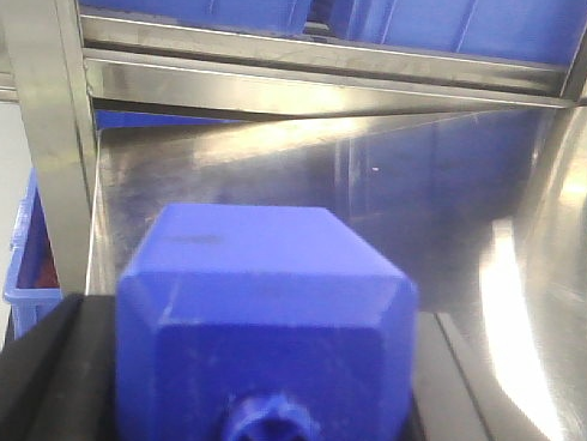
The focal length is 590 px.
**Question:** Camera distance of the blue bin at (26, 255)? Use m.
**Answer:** 0.860

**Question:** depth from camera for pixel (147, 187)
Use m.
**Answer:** 0.510

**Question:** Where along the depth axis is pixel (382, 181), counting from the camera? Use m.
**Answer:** 0.552

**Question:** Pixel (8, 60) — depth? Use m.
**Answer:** 0.569

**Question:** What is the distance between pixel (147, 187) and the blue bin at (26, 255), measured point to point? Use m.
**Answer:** 0.449

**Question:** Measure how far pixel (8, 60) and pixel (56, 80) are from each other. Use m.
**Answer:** 0.071

